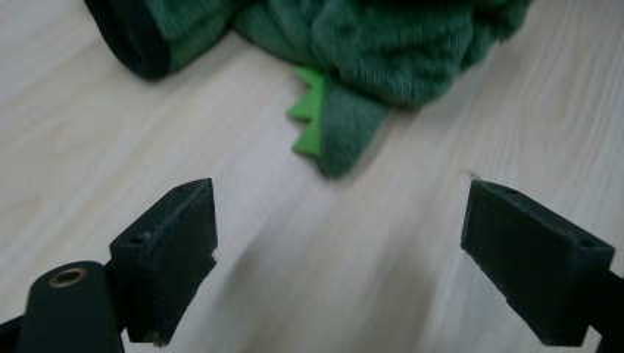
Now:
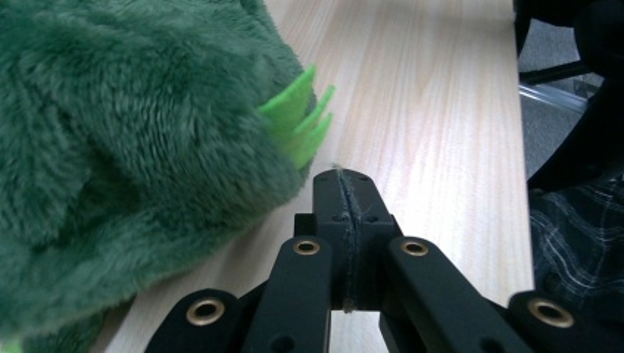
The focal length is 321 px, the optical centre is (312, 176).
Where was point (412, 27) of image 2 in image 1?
out of view
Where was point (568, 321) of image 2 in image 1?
on the gripper
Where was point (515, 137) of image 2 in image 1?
out of view
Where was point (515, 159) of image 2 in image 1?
out of view
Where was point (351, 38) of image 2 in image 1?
out of view
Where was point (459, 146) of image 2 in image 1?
out of view
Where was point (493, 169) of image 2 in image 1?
out of view
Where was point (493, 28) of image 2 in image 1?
out of view
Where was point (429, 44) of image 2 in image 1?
out of view
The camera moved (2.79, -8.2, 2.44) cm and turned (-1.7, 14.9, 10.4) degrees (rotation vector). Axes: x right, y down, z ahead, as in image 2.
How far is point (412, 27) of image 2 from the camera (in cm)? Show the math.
In image 1: out of view, so can't triangulate
Depth by eye ≈ 22.3 cm
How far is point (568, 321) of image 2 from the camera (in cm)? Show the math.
In image 1: it moves with the camera, so can't triangulate
Depth by eye ≈ 5.4 cm
